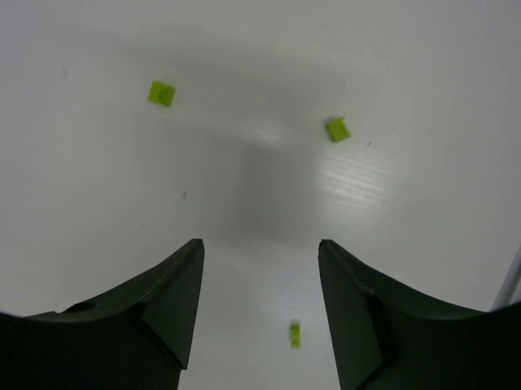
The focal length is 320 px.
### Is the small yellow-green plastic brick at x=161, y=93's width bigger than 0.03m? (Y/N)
N

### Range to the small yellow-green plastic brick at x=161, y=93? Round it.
Somewhere near 0.24m.

